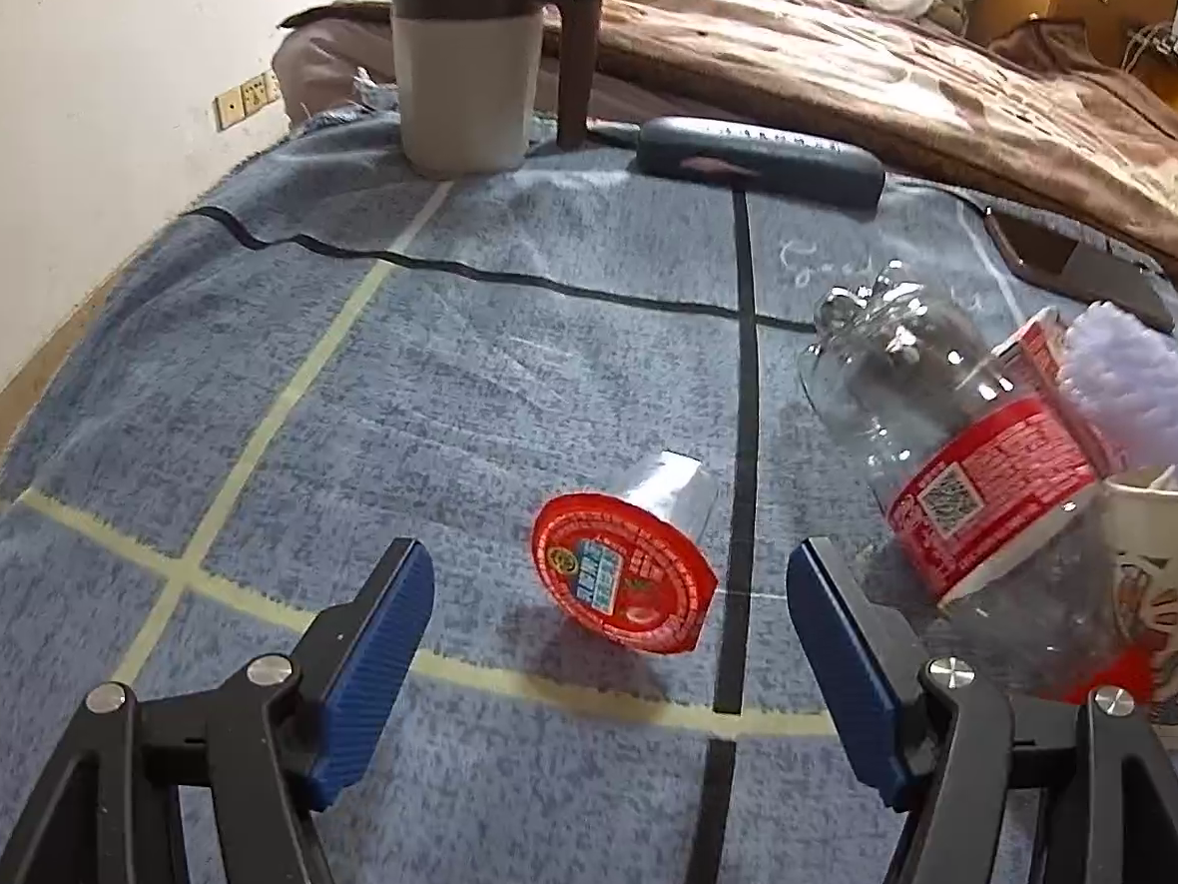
If I poke the right side of the barcode at (951,502), as seen in the image, does it move closer to the red lid at (629,574)?
yes
If the wrist rolled 180 degrees so the camera is upside down, would the barcode at (951,502) show up to the left or right of the red lid at (629,574)?
left
